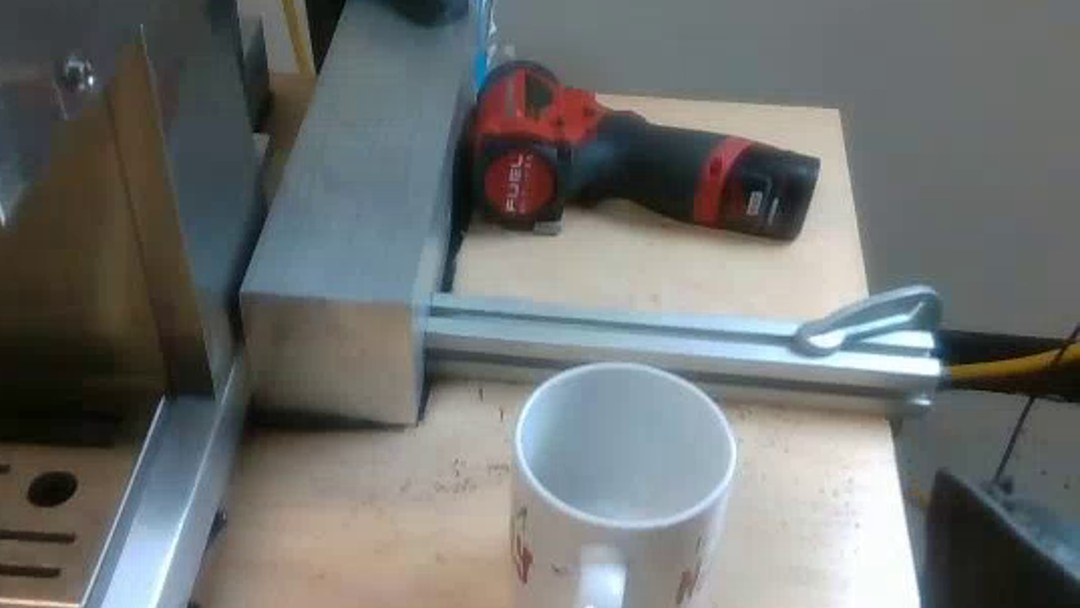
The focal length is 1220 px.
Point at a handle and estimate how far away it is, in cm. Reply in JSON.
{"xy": [600, 594], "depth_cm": 41.8}
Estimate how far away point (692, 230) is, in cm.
69.4
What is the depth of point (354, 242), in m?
0.562
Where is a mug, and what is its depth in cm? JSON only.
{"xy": [626, 449], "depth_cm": 50.5}
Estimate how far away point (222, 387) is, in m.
0.530
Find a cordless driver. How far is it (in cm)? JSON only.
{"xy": [550, 147], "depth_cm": 66.4}
